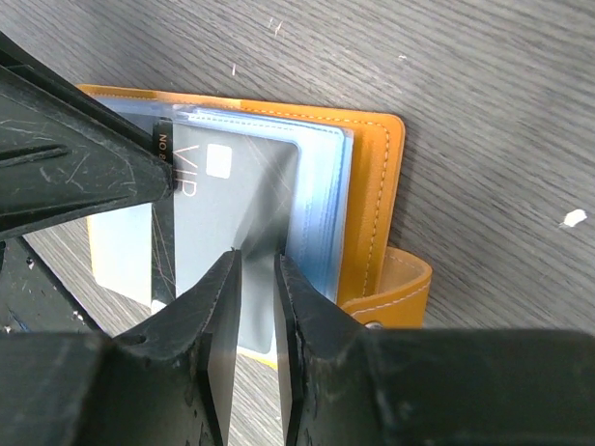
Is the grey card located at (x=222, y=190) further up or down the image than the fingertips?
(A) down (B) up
B

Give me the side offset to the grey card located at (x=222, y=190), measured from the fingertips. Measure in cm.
left: 1.1 cm

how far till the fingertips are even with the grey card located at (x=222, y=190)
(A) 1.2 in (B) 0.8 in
B

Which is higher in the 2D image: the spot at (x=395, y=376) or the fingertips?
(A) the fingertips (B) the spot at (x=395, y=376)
A

